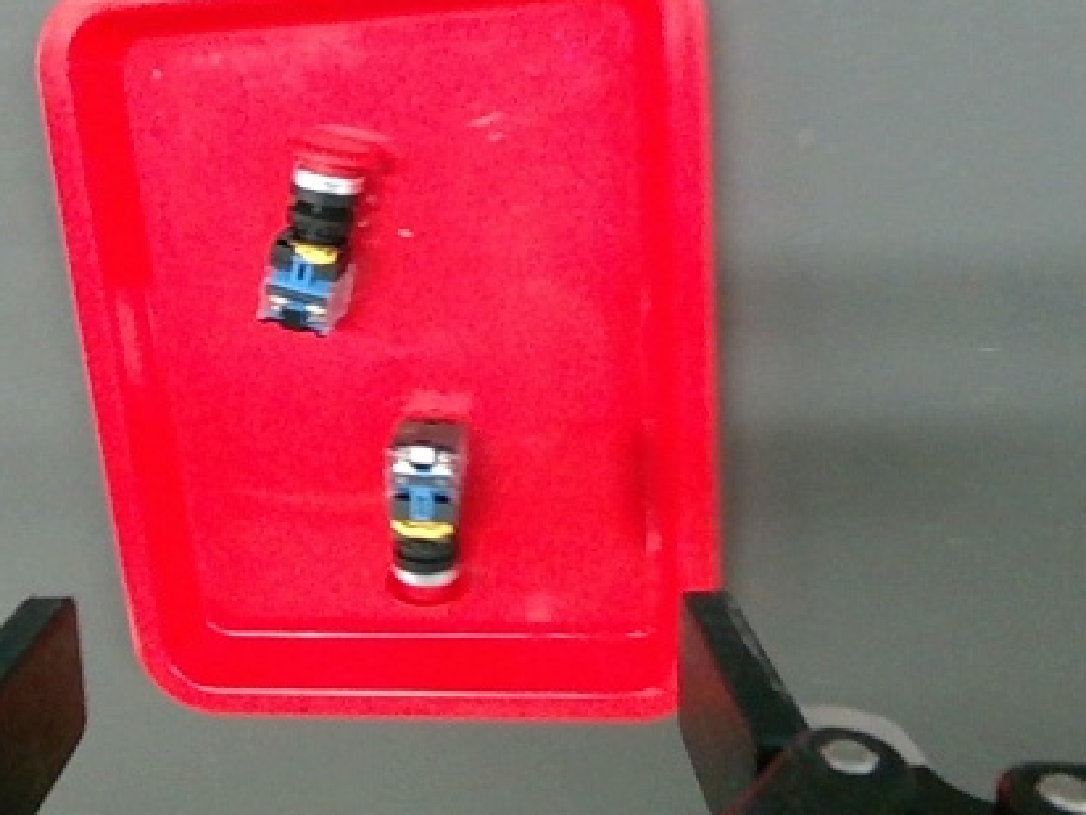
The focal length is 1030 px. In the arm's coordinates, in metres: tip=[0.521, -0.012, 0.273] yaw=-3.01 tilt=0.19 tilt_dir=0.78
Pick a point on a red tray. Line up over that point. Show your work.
Red tray: pixel (531, 243)
Where the gripper would land: (522, 288)
Error right in the image: about 0.003 m
Error up in the image: about 0.019 m
Image right, in the arm's axes = (cos(yaw), sin(yaw)) = (cos(-3.01), sin(-3.01)) = (-0.991, -0.131)
Image up, in the arm's axes = (-sin(yaw), cos(yaw)) = (0.131, -0.991)
Move = error right * image right + error up * image up = 0.003 * (-0.991, -0.131) + 0.019 * (0.131, -0.991) = (0.000, -0.019) m
Target = tip + move = (0.521, -0.012) + (0.000, -0.019) = (0.521, -0.031) m
Length of the move = sqrt(0.000^2 + (-0.019)^2) = 0.019 m
Lined up before moving (within 0.02 m)? 0.019 < 0.02, so yes
